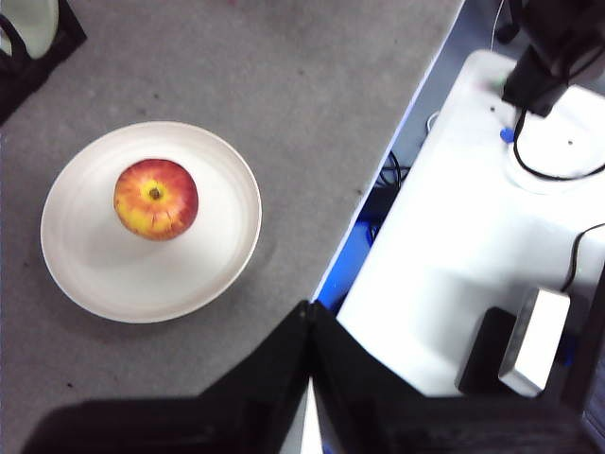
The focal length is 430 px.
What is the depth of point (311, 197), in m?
0.444
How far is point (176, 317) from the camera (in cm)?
39.6
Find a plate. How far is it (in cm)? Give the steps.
Location: (129, 278)
Opposite edges: (42, 222), (260, 222)
Size in pixels = 260 - 42 = 218 px
True size ≈ 19.9 cm
Depth = focal length * true size / size in pixels = 430 * 19.9 / 218 = 39.3 cm
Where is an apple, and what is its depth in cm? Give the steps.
Location: (156, 203)
Opposite edges: (155, 159), (155, 239)
Size in pixels = 239 - 159 = 80 px
True size ≈ 7.3 cm
Depth = focal length * true size / size in pixels = 430 * 7.3 / 80 = 39.2 cm
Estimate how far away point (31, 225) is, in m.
0.421
